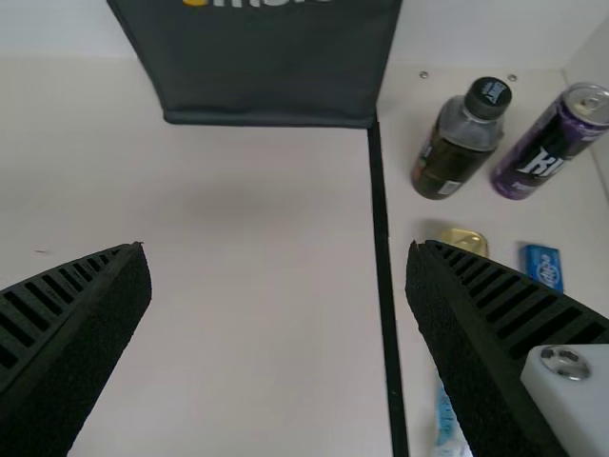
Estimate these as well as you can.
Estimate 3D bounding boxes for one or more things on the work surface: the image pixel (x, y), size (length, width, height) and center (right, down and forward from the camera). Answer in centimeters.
- plastic bottle: [467, 129], [6.3, 5.2, 16.7], [16.9, -8.8, 42.7] cm

